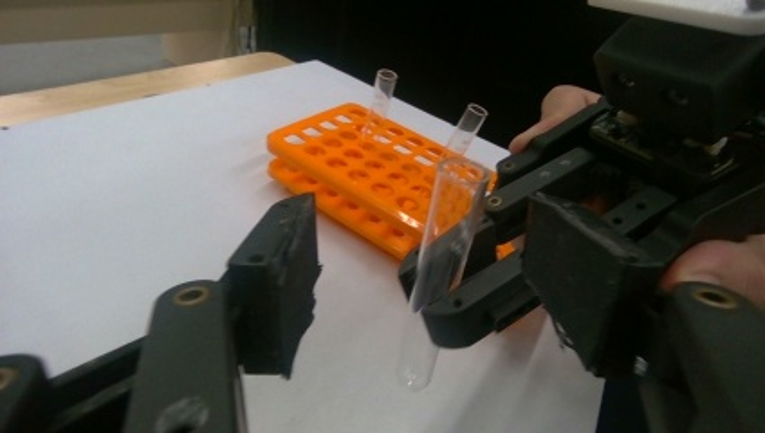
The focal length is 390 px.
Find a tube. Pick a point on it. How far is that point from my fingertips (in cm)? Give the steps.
Where the fingertips would meet: pixel (416, 223), depth ≈ 11.2 cm
Tube: pixel (455, 211), depth ≈ 10.4 cm
Ahead = object depth − fingertip depth = 10.4 − 11.2 = -0.8 cm
Right of the fingertips ≈ 1.0 cm
Down from the fingertips ≈ -0.3 cm
Total distance = √(ahead² + right² + down²) = √((-0.8)² + 1.0² + (-0.3)²) = 1.3 cm
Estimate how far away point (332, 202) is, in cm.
31.7
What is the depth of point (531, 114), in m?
1.036
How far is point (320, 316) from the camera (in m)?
0.257
